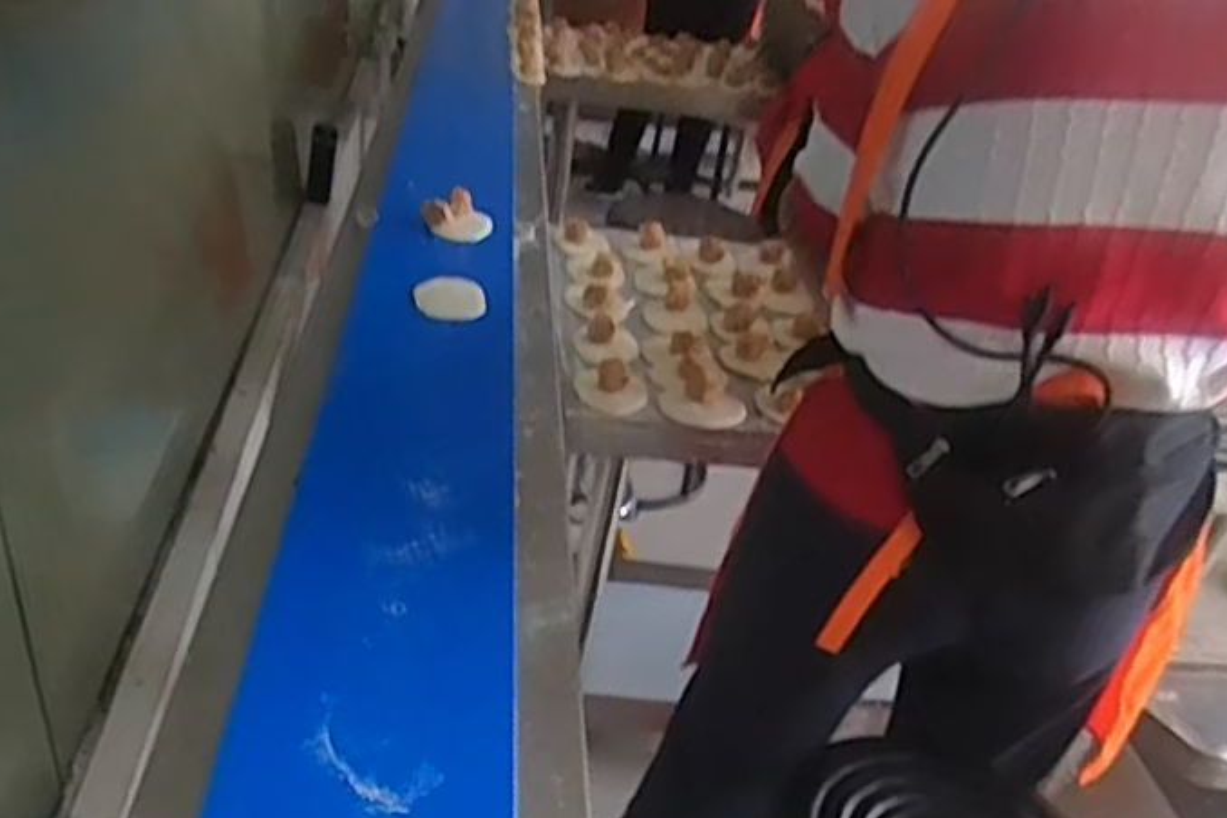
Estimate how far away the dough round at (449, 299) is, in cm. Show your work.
Edges: (412, 299), (487, 299)
True size ≈ 9.4 cm
Size in pixels = 487 - 412 = 75 px
Focal length ≈ 1040 px
Depth = focal length · true size / size in pixels = 1040 · 9.4 / 75 = 130.3 cm
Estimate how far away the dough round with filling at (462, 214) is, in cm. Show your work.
Edges: (433, 235), (482, 211)
True size ≈ 7.7 cm
Size in pixels = √((482 - 433)² + (235 - 211)²) = 55 px
Depth = focal length · true size / size in pixels = 1040 · 7.7 / 55 = 145.6 cm
